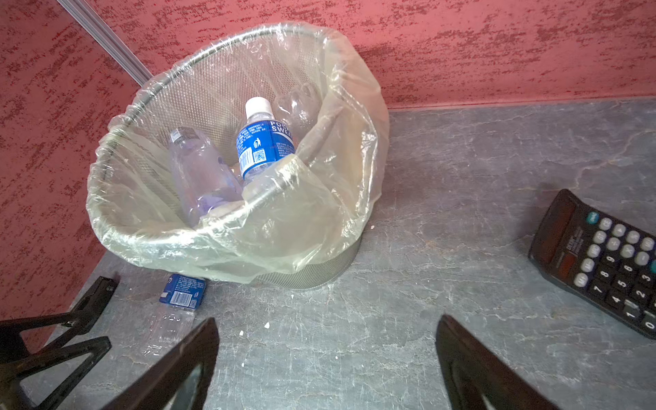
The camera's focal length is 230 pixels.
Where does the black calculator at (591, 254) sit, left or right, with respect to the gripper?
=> Right.
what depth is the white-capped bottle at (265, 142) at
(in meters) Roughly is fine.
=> 0.24m.
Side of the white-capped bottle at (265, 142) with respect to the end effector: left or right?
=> Left.
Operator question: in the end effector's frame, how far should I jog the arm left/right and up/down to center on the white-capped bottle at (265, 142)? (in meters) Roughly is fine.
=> Left: 0.06m, up: 0.03m.
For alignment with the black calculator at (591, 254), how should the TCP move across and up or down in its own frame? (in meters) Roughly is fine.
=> Right: 0.34m, down: 0.10m.
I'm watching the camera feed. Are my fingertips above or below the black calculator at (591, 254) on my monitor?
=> Below.
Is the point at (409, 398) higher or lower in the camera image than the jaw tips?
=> Lower.
